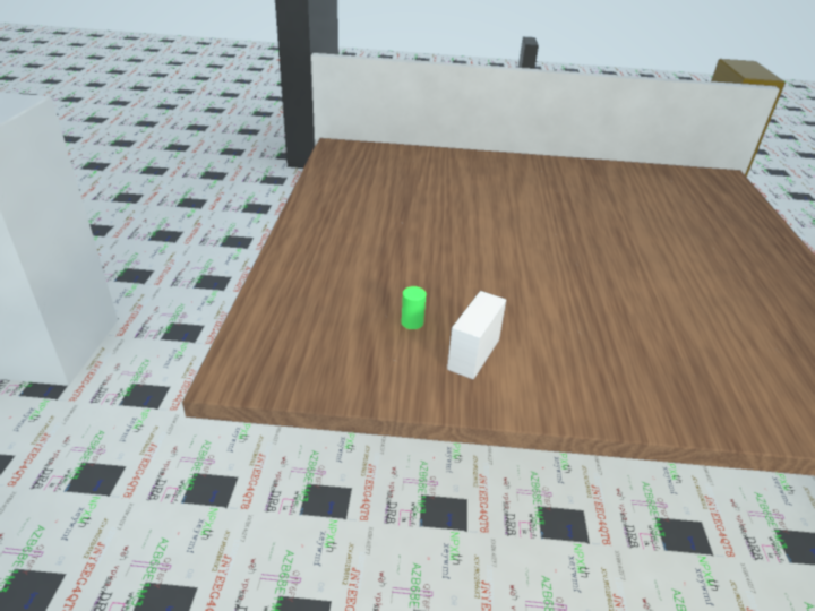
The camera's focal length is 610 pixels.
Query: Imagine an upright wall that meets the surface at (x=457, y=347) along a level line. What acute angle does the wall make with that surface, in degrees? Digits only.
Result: 0
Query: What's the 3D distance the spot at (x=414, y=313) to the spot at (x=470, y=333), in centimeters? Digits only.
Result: 11
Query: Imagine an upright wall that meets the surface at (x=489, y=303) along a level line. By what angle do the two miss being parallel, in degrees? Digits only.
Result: 90
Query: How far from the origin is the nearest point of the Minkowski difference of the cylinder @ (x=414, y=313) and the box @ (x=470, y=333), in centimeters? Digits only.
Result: 7
